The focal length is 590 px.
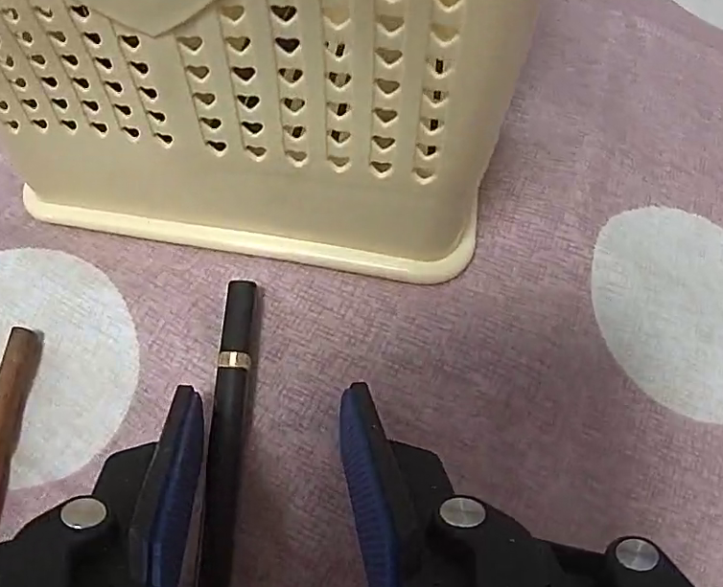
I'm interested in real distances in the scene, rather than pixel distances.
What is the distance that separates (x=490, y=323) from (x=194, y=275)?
7.7 centimetres

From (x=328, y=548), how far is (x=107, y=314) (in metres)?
0.080

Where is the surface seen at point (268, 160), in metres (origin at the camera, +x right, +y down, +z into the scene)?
(-0.020, -0.028, 0.123)

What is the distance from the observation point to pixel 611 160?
17.5 centimetres

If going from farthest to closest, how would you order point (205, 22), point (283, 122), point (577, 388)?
point (577, 388) > point (283, 122) > point (205, 22)

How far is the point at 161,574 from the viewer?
0.070 m

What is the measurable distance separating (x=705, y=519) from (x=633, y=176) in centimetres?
10.5

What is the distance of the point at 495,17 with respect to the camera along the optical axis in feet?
0.273

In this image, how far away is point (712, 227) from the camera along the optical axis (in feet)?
0.538

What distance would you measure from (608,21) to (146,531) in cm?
24.7

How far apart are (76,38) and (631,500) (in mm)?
157

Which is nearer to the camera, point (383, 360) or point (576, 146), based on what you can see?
point (383, 360)

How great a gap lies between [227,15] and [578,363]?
11.2 cm

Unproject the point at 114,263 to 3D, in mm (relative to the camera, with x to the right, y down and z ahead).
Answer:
(-66, -8, 150)

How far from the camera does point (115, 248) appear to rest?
0.499ft

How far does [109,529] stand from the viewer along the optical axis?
0.238ft

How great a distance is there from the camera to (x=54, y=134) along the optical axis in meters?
0.127

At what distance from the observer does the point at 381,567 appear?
76 millimetres

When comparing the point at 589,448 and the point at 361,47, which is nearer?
the point at 361,47

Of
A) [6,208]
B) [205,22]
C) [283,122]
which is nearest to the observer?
[205,22]

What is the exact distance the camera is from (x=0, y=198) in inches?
6.29

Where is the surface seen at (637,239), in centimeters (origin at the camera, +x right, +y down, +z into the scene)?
(8.2, -1.4, 16.0)

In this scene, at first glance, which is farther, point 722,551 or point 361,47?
point 722,551
